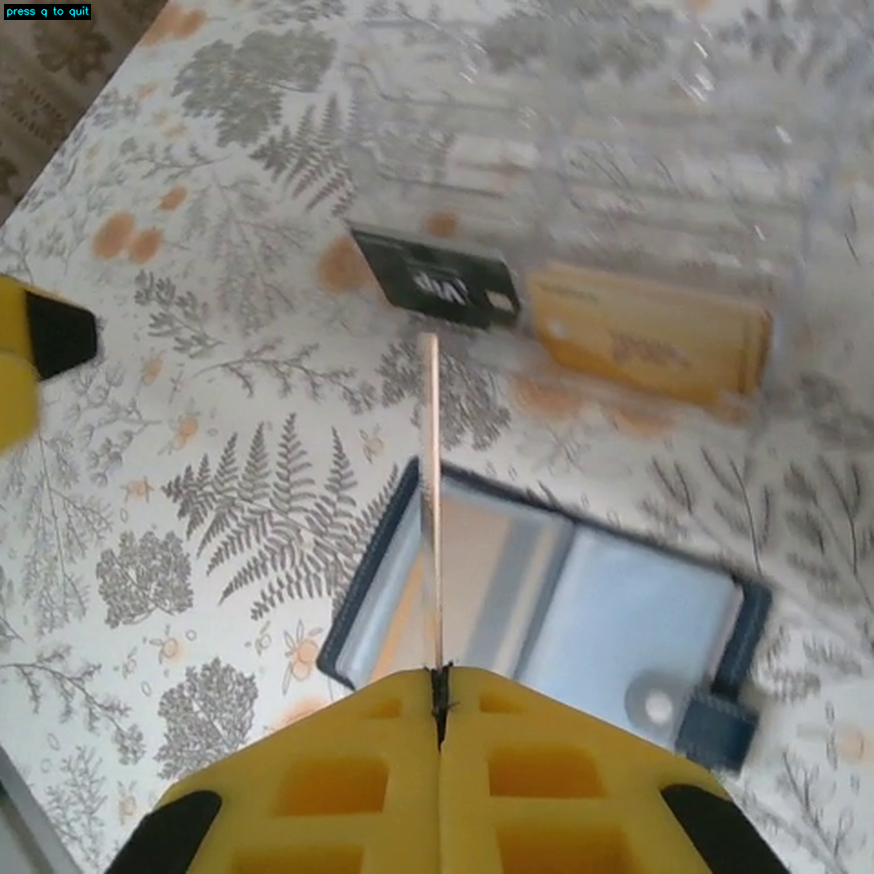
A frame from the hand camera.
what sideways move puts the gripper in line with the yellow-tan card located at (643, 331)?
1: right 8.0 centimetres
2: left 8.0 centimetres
1
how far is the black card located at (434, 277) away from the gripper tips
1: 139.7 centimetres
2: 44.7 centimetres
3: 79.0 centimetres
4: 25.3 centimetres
4
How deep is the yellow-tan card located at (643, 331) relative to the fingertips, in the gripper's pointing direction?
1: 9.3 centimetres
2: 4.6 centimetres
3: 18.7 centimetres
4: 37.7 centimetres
3
